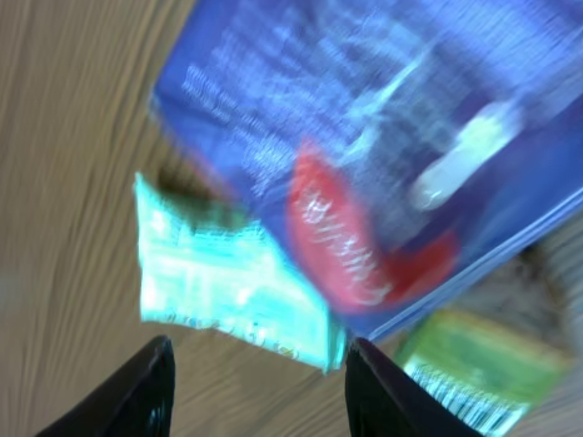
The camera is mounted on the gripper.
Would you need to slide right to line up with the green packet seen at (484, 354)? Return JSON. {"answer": true}
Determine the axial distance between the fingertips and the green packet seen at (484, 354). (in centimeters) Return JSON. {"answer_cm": 2.3}
